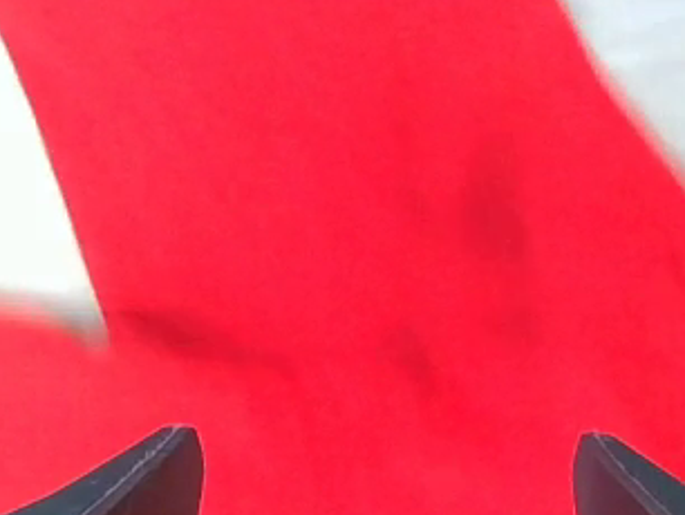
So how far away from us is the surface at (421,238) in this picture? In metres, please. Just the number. 0.270
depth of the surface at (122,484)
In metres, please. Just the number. 0.112
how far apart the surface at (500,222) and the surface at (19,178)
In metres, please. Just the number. 0.166
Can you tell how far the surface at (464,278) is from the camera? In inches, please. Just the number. 10.5
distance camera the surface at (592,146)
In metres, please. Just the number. 0.258
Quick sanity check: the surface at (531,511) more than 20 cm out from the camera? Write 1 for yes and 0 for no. 1
